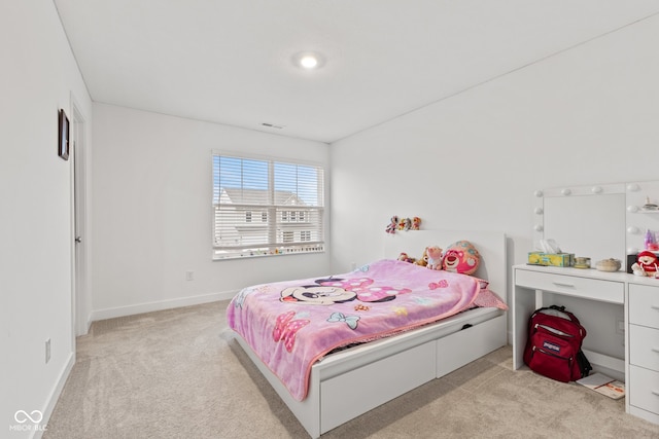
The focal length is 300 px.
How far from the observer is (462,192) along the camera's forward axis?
3.29 metres

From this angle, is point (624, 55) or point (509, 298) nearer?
point (624, 55)

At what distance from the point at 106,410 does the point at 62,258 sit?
108cm

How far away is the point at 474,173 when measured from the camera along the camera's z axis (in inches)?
125

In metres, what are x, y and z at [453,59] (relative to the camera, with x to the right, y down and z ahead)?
(1.06, -1.37, 2.59)

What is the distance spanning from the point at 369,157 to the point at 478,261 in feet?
7.28

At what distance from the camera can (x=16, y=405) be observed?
4.47 ft

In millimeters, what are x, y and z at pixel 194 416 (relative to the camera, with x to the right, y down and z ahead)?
(-805, 1176, 1806)

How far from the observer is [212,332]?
10.3ft

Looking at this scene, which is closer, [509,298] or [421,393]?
[421,393]

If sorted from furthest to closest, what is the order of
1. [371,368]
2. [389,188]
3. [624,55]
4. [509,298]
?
[389,188] > [509,298] > [624,55] > [371,368]

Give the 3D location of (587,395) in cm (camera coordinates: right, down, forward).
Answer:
(170, 116, 200)

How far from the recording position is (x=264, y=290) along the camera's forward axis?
2791 mm

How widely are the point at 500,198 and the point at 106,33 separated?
359 centimetres

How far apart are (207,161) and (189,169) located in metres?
0.25

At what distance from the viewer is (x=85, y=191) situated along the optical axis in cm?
321

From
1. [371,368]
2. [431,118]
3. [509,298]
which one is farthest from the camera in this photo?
[431,118]

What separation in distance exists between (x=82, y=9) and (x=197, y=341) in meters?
2.74

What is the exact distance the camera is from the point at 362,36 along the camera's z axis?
2268 mm

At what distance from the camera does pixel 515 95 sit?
279cm

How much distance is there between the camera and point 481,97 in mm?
3066

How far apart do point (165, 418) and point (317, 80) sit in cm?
294

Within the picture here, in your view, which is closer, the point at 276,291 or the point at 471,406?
the point at 471,406
